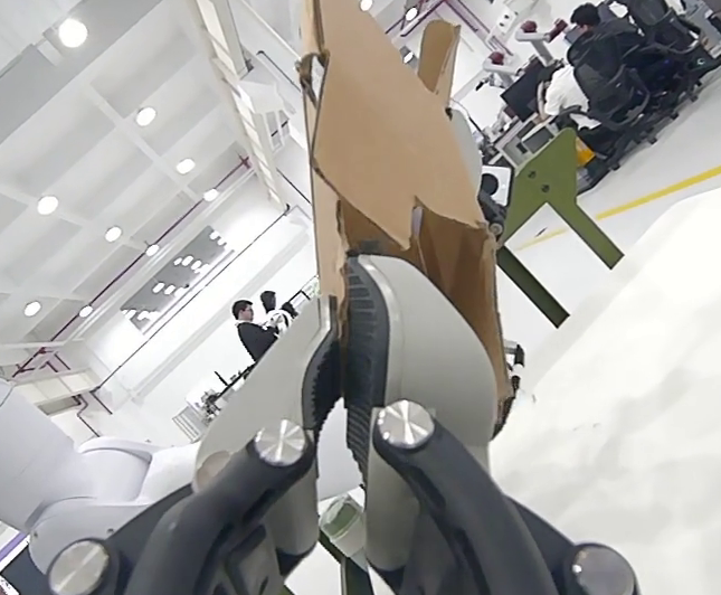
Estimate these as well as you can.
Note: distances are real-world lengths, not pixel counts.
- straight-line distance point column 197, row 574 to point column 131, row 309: 6.92 m
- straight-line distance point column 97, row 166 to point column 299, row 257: 2.32 m
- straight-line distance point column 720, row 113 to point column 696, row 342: 3.88 m
